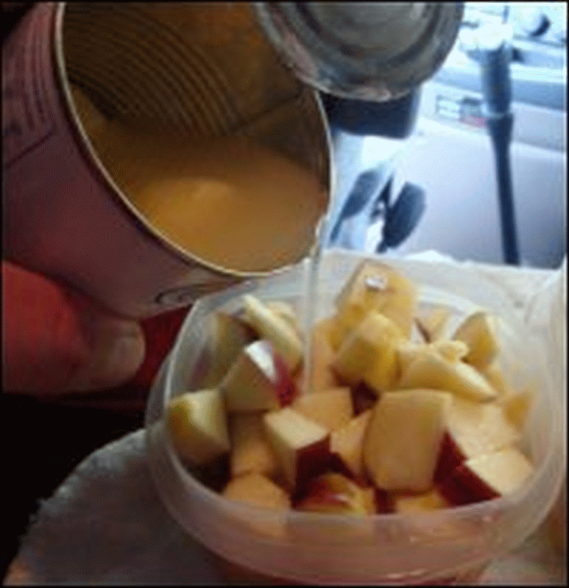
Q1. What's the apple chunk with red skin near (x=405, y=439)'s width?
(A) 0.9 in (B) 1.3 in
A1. A

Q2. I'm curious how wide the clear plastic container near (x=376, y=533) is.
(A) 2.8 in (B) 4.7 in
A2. B

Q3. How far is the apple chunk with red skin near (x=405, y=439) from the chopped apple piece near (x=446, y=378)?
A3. 1.0 in

